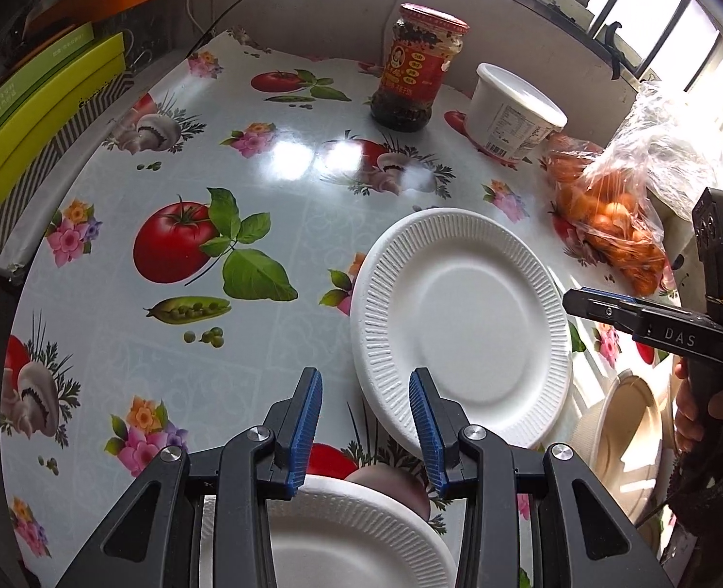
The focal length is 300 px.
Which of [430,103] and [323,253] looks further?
[430,103]

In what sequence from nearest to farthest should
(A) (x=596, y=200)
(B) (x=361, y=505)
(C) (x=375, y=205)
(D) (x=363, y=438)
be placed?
(B) (x=361, y=505) < (D) (x=363, y=438) < (C) (x=375, y=205) < (A) (x=596, y=200)

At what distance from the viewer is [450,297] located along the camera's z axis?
18.9cm

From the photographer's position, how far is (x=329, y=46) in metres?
0.366

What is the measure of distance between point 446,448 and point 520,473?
0.073ft

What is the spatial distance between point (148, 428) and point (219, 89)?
346 mm

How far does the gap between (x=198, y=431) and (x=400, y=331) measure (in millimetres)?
129

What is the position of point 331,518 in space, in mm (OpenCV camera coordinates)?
(-15, 109, 114)

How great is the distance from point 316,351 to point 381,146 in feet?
0.659

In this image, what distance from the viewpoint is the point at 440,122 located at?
310 millimetres

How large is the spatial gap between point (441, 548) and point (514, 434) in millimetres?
87

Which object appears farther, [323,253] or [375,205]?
[375,205]

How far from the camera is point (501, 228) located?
0.209 m

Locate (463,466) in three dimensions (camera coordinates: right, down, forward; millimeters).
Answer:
(27, 45, 65)

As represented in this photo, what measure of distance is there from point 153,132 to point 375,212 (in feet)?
0.767

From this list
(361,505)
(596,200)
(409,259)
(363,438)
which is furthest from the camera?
(596,200)

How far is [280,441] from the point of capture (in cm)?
7.5

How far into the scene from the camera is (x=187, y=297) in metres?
0.162

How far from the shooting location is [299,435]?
79 millimetres

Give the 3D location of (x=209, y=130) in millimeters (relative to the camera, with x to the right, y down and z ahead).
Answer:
(-146, -159, 229)

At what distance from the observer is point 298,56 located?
1.110ft

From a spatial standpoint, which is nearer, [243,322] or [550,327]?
[243,322]

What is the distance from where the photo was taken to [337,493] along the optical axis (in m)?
0.117
